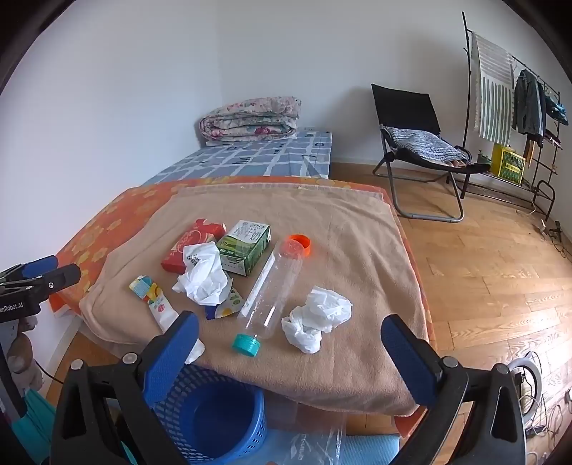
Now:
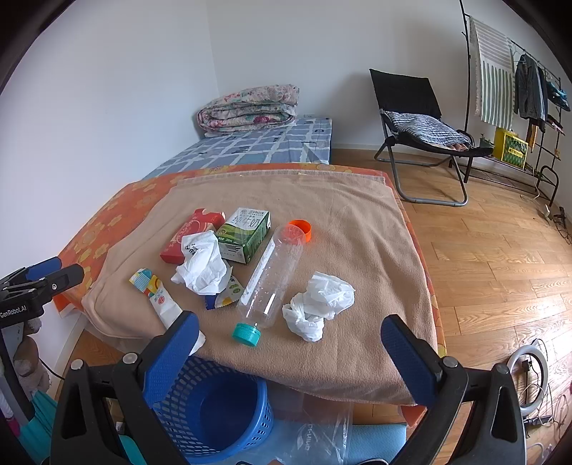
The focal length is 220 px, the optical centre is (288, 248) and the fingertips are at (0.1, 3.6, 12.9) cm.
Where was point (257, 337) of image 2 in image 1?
[257, 348]
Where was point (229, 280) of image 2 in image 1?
[229, 292]
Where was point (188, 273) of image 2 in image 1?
[190, 283]
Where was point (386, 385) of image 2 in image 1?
[380, 396]
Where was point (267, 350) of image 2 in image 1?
[266, 360]
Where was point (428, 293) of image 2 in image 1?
[423, 309]
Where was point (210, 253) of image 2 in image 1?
[211, 264]
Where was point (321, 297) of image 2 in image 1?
[320, 310]
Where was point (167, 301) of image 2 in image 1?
[166, 309]
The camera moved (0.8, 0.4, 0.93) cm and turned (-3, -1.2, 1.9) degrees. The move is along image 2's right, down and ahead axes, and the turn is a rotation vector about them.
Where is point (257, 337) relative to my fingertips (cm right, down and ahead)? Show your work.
Match in image 1: (257, 348)
Lens distortion: small
Corrected for the turn = (257, 348) rotated by (3, 1.2, -1.9) degrees = (265, 335)
Disparity in x = 265 − 257 = 8 px, too small to triangulate
Estimated depth ≈ 24.9 cm
Right of the camera ≈ -3.7 cm
Down from the camera ≈ 10.8 cm
From the fingertips = (right, down, depth) − fingertips = (-3.7, 10.8, 24.9) − (0.1, 3.6, 12.9) = (-3.8, 7.2, 12.0) cm
Between the fingers? no
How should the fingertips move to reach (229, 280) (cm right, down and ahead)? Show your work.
Match in image 1: (229, 292)
Lens distortion: small
Corrected for the turn = (229, 292) rotated by (3, 1.2, -1.9) degrees = (236, 282)
Disparity in x = 236 − 229 = 7 px, too small to triangulate
Estimated depth ≈ 31.8 cm
Right of the camera ≈ -8.8 cm
Down from the camera ≈ 4.8 cm
From the fingertips = (right, down, depth) − fingertips = (-8.8, 4.8, 31.8) − (0.1, 3.6, 12.9) = (-8.9, 1.2, 18.9) cm
Between the fingers? no
